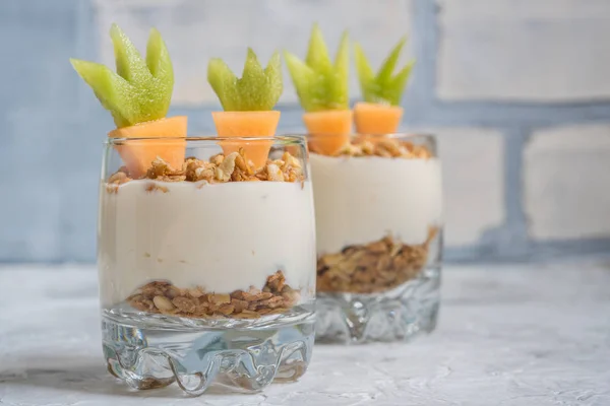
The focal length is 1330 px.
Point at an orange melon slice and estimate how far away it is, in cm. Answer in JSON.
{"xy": [151, 146], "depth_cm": 48.1}
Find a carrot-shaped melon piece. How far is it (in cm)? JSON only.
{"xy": [137, 102], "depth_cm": 49.4}
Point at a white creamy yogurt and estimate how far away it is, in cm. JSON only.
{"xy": [205, 237], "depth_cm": 47.5}
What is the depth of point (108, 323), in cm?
49.6
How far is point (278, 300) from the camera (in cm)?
48.7
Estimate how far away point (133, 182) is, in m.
0.482
